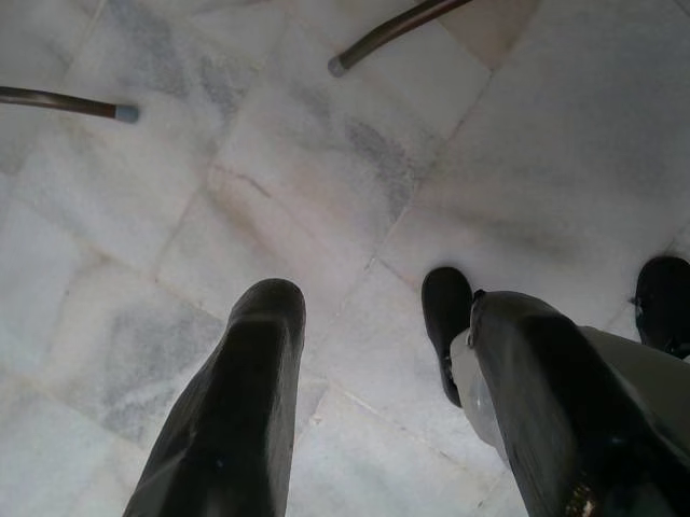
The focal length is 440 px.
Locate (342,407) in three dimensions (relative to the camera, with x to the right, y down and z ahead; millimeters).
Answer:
(-10, 226, 660)

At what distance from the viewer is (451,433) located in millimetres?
644

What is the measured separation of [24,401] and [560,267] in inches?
34.26

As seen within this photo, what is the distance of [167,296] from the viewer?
68.4cm

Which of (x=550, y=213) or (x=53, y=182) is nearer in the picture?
(x=550, y=213)

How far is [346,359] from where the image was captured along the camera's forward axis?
65.5 centimetres

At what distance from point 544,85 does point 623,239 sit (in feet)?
0.781

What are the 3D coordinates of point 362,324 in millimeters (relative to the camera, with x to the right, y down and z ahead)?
(20, 99, 649)

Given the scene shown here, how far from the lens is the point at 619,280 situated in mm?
604

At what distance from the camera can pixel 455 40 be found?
610 millimetres

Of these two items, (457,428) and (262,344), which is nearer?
(262,344)

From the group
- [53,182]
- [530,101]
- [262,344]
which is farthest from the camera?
[53,182]

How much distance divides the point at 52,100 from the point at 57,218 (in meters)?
0.191

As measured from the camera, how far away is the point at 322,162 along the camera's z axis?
64.3 centimetres

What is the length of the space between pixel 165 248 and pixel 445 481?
0.552m

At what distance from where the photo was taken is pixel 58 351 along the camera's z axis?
0.713 m

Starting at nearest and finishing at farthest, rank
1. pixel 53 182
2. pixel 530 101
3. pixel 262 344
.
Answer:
pixel 262 344, pixel 530 101, pixel 53 182

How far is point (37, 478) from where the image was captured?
73.2cm

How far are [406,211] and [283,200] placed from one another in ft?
0.601

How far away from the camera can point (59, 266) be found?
70.4 cm

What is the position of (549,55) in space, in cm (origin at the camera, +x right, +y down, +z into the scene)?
(27.4, -27.7, 59.8)

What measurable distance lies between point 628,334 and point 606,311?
43 mm
